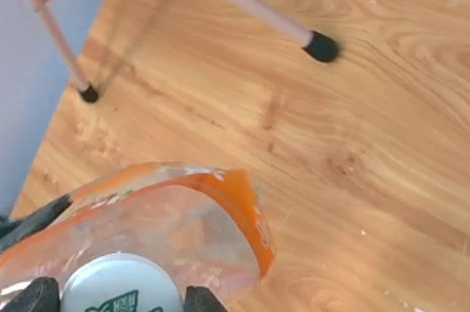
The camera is 424 millimetres above the table.
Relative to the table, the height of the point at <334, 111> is 0 millimetres.
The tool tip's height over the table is 325 millimetres.
